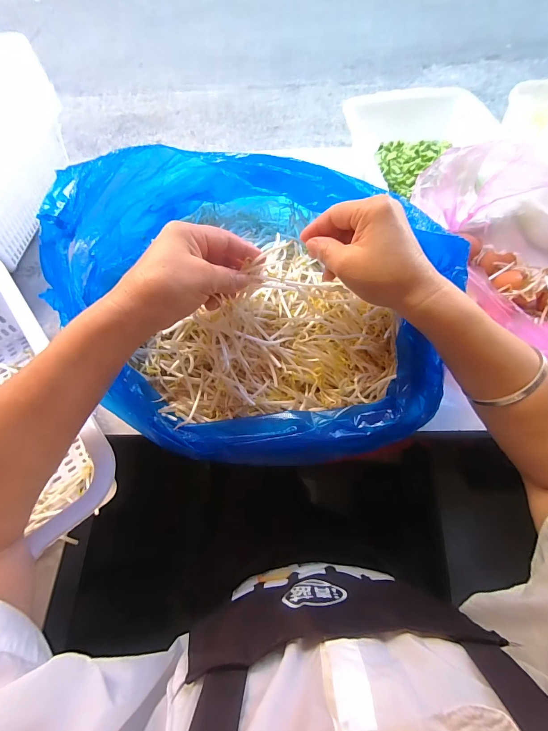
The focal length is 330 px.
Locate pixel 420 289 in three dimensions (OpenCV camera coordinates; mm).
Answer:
(109, -57, 246)

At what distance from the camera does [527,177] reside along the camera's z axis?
1.339 feet

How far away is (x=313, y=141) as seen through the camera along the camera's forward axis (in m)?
2.196

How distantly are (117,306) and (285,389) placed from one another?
0.591 ft

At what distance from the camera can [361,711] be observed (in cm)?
17.8

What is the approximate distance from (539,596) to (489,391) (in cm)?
14.8

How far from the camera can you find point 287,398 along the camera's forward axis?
345 mm

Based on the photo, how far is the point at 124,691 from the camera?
205 mm

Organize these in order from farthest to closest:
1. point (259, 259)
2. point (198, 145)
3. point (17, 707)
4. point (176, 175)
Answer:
point (198, 145), point (176, 175), point (259, 259), point (17, 707)

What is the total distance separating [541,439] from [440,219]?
284 millimetres

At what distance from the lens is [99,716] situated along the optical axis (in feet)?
0.600

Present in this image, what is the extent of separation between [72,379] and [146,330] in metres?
0.061

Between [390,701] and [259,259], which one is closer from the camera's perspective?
[390,701]

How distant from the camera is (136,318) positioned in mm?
236

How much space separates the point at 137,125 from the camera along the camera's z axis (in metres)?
2.287

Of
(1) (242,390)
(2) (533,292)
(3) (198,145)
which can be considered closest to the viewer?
(1) (242,390)

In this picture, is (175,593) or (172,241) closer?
(172,241)

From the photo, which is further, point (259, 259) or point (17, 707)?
point (259, 259)

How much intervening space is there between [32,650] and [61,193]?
342mm

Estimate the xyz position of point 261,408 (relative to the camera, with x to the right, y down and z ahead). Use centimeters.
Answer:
(-1.3, 4.4, 34.1)

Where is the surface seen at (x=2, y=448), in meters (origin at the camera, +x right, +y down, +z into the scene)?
(-0.180, 0.055, 0.220)

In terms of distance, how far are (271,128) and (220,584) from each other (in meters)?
2.600

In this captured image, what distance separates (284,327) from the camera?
1.136 ft
